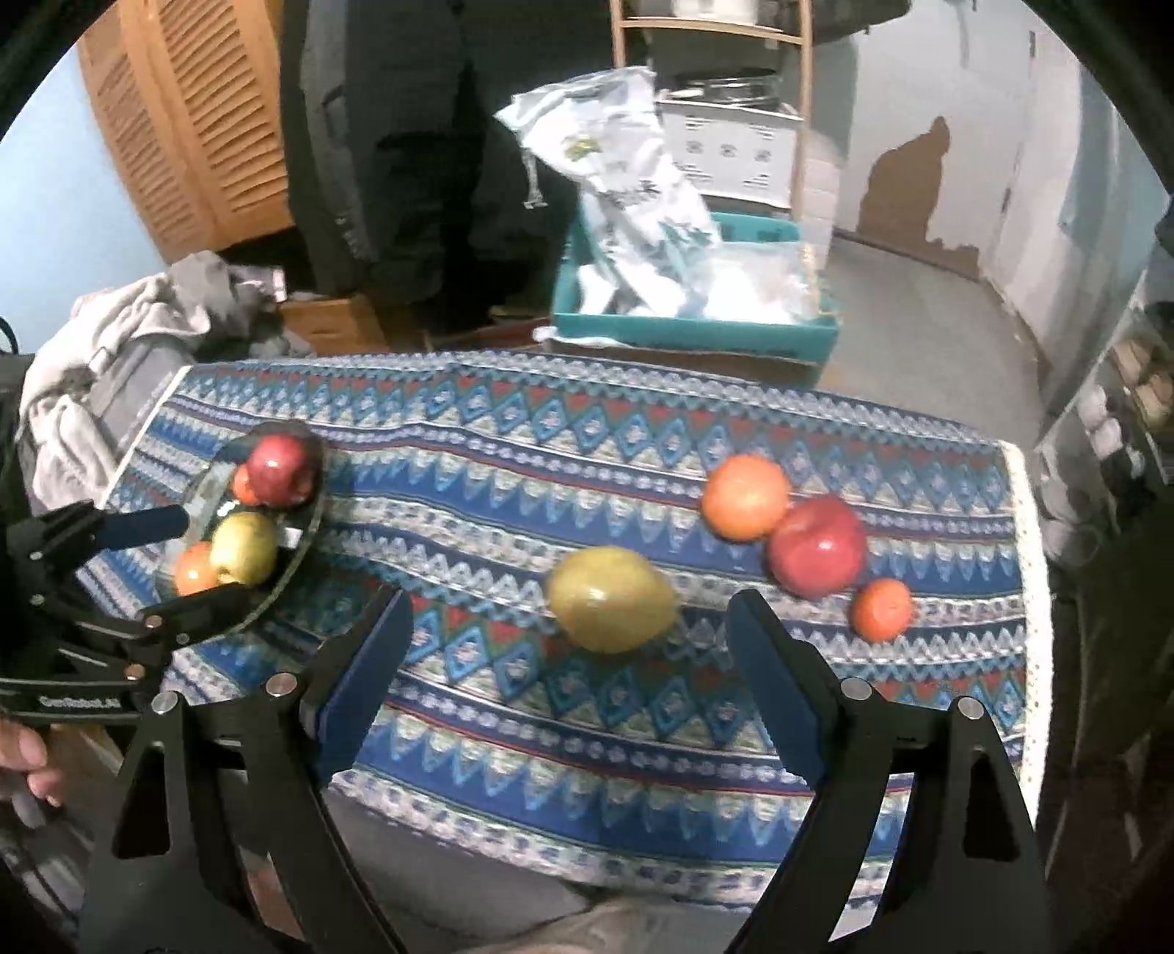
If a printed copy of the photo were rotated by 180 degrees twice, where would the dark red apple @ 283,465 be, left or right?
left
In a mirror-image copy of this picture, where would the dark red apple be relative to the yellow fruit @ 609,597: left or right?
right
